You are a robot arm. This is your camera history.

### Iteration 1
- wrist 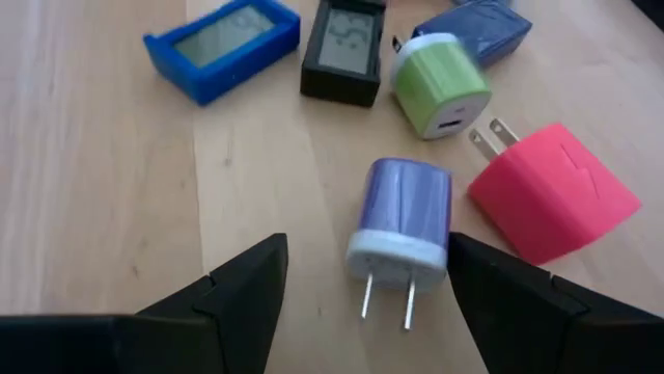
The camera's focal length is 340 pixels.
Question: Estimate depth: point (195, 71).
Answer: 5.3 inches.

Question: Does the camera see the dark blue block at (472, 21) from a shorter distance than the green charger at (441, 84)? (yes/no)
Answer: No.

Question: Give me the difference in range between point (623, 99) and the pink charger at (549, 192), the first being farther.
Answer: 3.0 inches.


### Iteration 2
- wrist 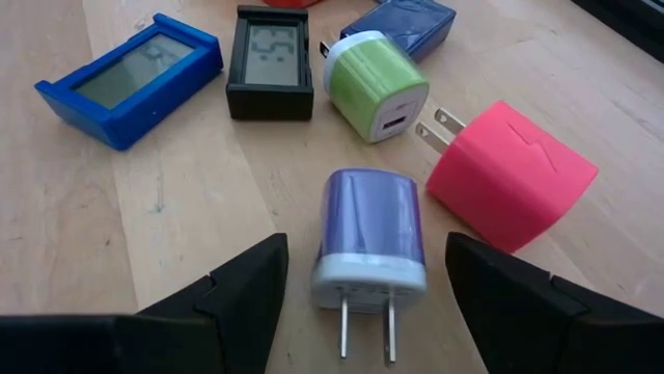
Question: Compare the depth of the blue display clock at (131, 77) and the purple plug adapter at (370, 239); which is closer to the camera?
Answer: The purple plug adapter.

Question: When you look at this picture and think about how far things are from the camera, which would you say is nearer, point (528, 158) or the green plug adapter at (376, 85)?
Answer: Point (528, 158).

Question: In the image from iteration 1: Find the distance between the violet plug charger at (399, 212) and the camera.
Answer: 3.9 inches.


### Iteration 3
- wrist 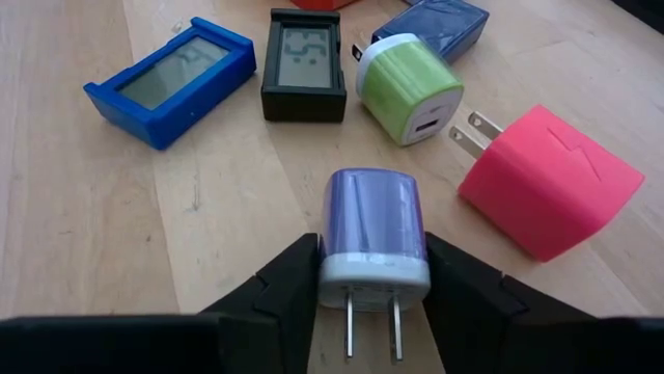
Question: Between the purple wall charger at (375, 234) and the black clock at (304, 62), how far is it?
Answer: 3.7 inches.

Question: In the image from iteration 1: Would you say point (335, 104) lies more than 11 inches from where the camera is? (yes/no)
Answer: No.

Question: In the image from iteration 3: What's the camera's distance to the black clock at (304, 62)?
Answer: 5.9 inches.

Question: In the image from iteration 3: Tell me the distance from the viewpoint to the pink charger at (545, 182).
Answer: 3.9 inches.

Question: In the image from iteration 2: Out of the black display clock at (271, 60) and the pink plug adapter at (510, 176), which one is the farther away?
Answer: The black display clock.

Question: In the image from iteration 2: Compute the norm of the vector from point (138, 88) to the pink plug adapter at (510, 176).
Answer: 5.4 inches.

